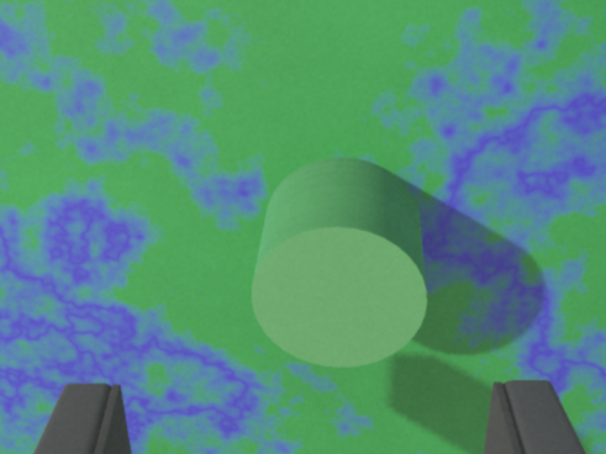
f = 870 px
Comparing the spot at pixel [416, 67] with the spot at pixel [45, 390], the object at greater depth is the spot at pixel [45, 390].
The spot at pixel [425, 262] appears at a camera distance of 18 cm.
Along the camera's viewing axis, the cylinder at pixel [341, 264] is 15 cm out.
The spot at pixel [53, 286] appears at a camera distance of 19 cm.
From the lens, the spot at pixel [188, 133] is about 17 cm away.
